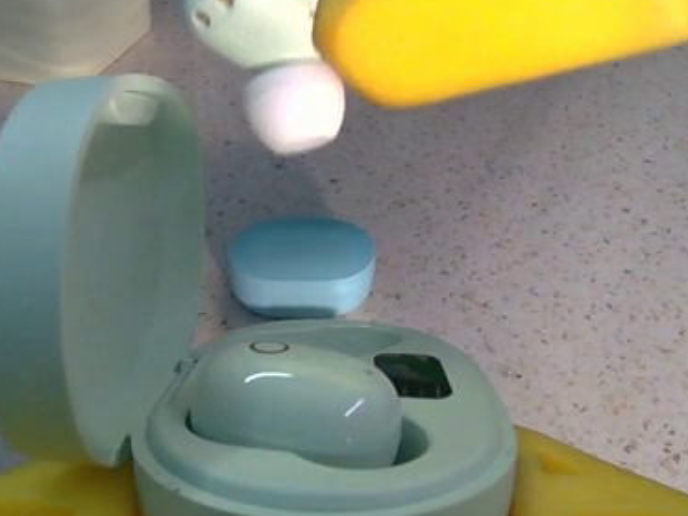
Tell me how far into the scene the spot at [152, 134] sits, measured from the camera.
~8.8 cm

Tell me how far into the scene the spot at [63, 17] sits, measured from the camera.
~41.0 cm

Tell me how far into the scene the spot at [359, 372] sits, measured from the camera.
~7.0 cm

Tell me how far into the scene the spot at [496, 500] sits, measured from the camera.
~6.6 cm

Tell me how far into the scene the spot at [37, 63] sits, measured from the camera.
~42.6 cm

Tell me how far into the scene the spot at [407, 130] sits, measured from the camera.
~40.7 cm

